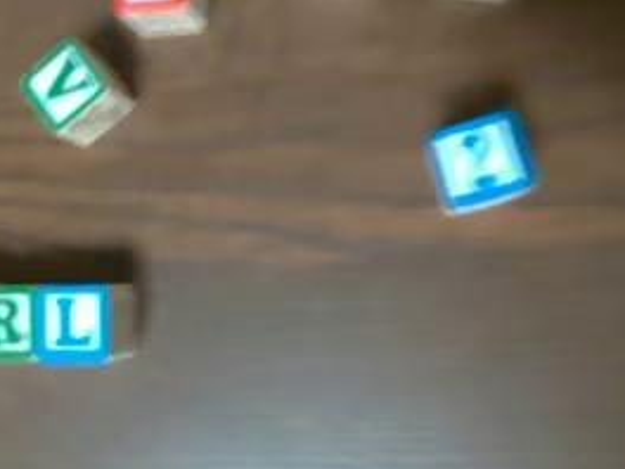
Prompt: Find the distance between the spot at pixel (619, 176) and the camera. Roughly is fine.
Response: From where the picture was taken, the spot at pixel (619, 176) is about 30 cm away.

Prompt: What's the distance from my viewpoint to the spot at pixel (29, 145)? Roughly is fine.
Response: The distance from the camera to the spot at pixel (29, 145) comes out to 34 cm.

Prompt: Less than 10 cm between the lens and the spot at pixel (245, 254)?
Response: Nope.

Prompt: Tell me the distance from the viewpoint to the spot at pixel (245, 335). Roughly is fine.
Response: In camera coordinates, the spot at pixel (245, 335) has a depth of 32 cm.

